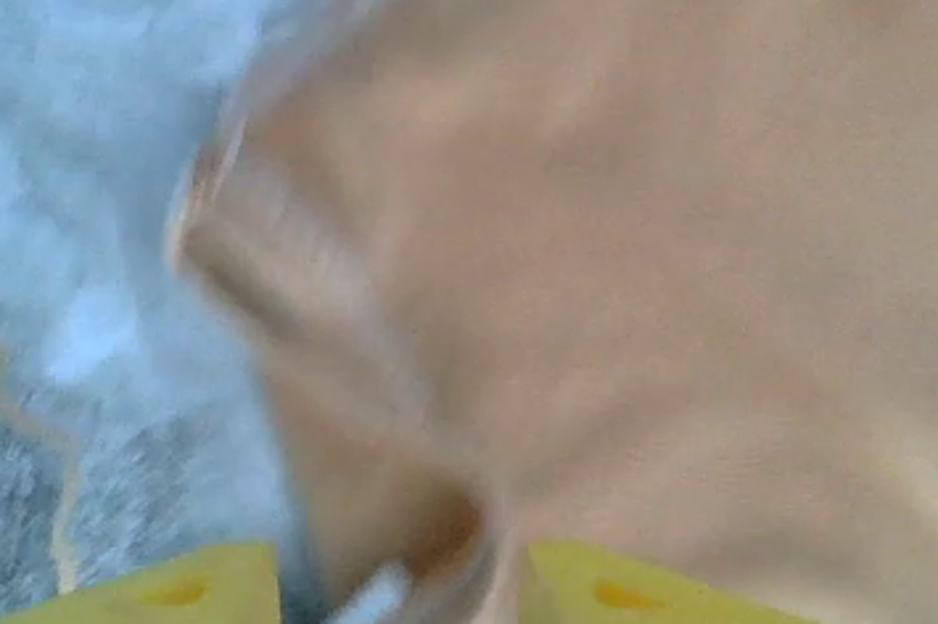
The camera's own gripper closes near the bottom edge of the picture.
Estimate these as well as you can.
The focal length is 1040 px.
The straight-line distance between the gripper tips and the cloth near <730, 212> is 10 centimeters.
